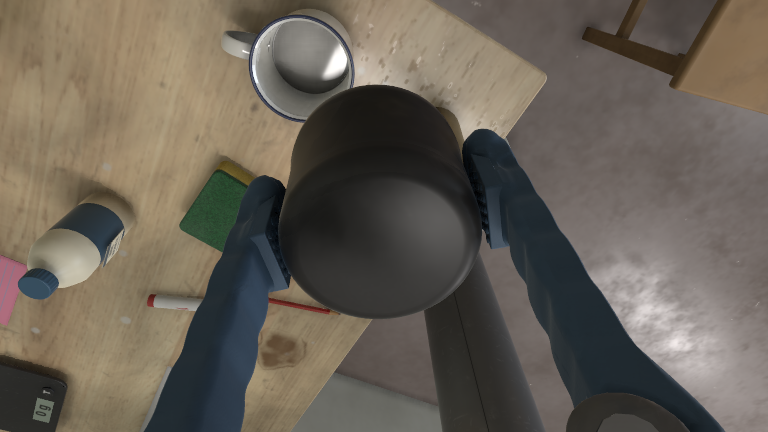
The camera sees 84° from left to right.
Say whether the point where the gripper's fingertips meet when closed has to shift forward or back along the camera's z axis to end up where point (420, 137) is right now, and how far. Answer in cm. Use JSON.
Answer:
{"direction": "back", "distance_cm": 3.7}

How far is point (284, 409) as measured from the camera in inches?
28.56

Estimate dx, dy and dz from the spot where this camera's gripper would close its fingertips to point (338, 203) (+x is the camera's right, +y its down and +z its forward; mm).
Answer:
(-11, 7, -47)

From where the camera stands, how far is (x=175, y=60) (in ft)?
1.408

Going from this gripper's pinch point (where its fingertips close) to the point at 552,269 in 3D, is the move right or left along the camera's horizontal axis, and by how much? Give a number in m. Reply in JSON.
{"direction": "right", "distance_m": 0.042}

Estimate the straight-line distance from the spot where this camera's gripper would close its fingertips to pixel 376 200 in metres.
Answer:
0.047

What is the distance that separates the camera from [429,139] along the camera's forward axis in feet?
0.466

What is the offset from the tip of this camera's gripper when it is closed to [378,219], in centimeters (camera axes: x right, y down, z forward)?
(0.1, 1.2, -4.3)

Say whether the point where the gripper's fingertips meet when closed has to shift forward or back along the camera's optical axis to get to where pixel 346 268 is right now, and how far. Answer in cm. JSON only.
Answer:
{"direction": "back", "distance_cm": 3.4}

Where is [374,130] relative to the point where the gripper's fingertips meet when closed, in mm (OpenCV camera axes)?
(-1, -17, -39)

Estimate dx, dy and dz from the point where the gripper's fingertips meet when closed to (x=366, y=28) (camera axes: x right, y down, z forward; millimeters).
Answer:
(-15, -173, 243)

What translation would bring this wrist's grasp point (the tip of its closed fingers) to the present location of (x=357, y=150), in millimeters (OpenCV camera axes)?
(-5, -9, -49)

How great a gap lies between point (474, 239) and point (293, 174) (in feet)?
0.211

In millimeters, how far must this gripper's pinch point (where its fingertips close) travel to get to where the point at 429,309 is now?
689

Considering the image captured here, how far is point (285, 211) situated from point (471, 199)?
5.9cm

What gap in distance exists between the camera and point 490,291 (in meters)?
0.837

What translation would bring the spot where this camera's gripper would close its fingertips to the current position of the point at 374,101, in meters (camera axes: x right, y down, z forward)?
(-0.001, -0.032, -0.016)

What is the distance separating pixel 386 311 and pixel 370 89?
0.086 metres

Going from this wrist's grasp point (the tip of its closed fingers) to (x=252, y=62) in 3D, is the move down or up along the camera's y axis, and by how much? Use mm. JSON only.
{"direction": "up", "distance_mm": 118}

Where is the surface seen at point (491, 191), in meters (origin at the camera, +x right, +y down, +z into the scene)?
(0.034, -0.008, 0.136)
